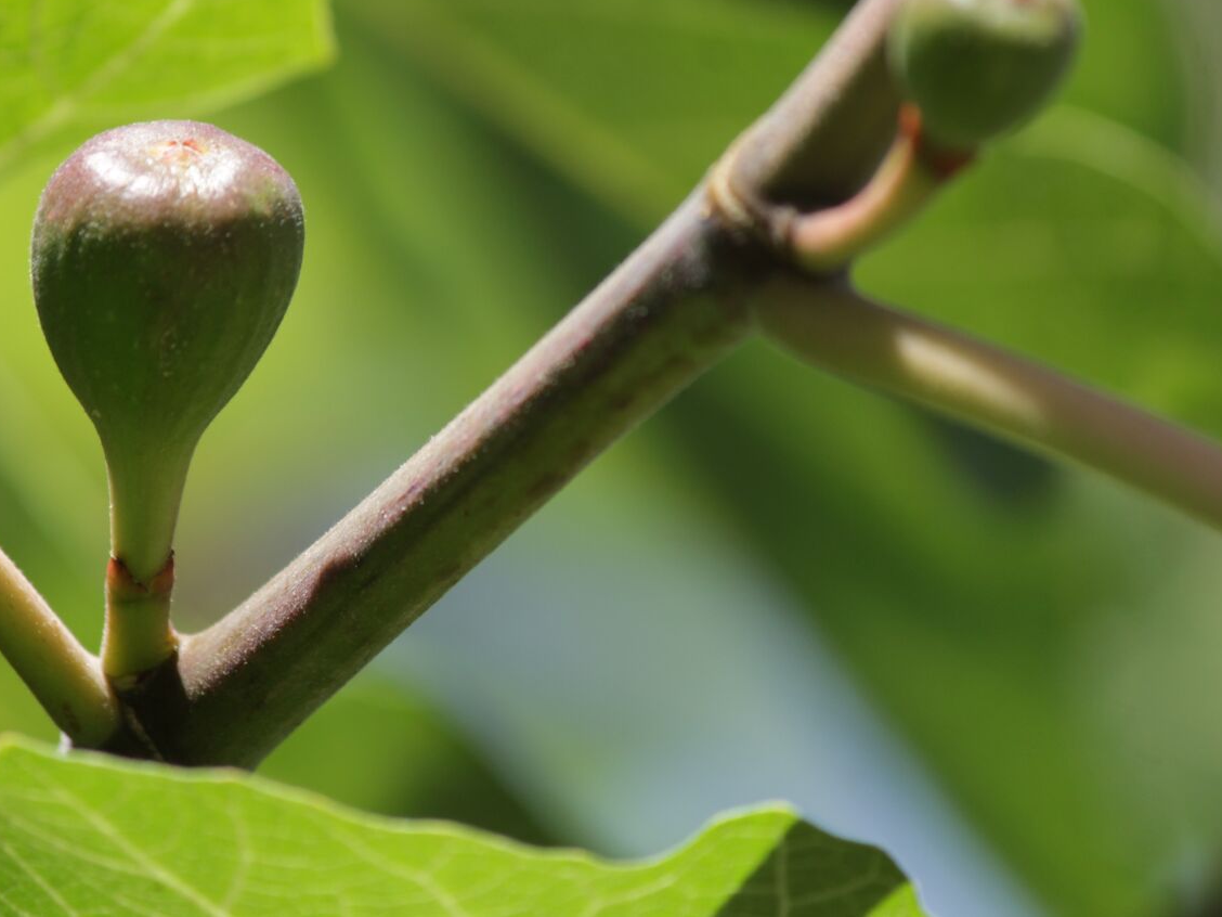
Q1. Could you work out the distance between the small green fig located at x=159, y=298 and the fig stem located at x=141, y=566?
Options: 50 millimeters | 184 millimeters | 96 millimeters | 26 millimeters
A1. 26 millimeters

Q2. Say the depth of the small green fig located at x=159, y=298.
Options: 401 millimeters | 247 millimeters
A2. 247 millimeters

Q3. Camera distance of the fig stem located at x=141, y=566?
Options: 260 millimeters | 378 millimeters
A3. 260 millimeters

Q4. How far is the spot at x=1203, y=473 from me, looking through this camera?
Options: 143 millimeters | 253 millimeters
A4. 253 millimeters

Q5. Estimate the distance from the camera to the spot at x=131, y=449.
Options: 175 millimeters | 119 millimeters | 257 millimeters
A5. 257 millimeters

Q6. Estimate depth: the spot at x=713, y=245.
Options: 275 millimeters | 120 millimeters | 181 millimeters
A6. 275 millimeters

